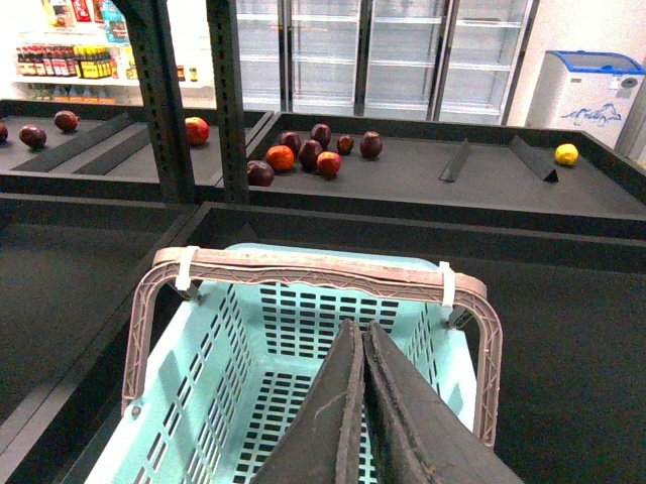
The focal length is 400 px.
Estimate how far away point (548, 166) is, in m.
1.302
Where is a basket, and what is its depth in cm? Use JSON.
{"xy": [232, 367], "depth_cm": 52.3}
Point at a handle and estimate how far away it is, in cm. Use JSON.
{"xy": [378, 279], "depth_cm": 30.7}
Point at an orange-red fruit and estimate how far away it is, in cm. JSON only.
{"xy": [279, 156], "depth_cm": 132.9}
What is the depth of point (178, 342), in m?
0.391
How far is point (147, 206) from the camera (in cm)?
92.7
